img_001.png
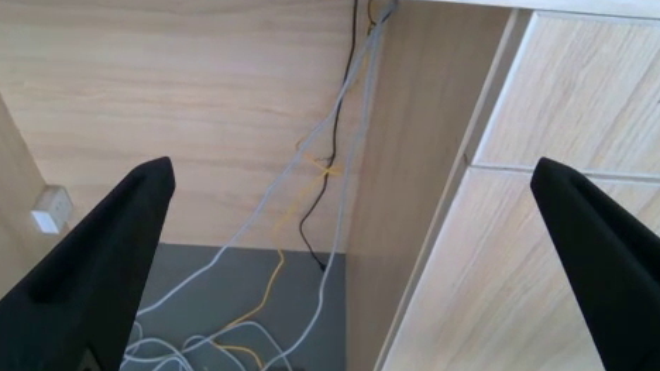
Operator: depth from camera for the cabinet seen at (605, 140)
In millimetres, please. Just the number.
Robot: 363
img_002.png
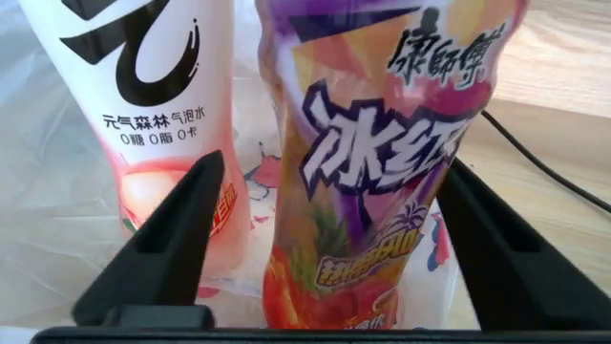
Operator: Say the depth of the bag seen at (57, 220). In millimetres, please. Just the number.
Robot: 174
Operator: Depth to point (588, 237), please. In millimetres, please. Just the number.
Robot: 210
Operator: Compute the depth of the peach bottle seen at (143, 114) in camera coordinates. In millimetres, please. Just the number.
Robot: 98
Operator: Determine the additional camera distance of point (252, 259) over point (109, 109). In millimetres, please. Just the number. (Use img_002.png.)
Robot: 85
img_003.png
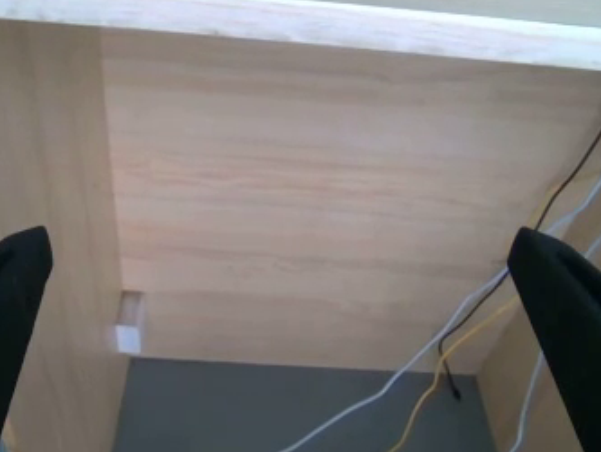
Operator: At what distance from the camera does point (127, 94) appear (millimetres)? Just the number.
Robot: 762
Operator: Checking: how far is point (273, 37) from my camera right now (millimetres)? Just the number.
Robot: 258
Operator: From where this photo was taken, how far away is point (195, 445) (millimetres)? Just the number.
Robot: 1032
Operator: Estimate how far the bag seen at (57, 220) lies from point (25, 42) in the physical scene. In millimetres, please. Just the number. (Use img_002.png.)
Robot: 93
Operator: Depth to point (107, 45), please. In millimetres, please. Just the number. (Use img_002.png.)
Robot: 82
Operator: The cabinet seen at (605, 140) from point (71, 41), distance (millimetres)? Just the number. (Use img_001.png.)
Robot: 835
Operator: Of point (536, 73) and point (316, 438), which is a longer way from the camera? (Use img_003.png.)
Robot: point (316, 438)
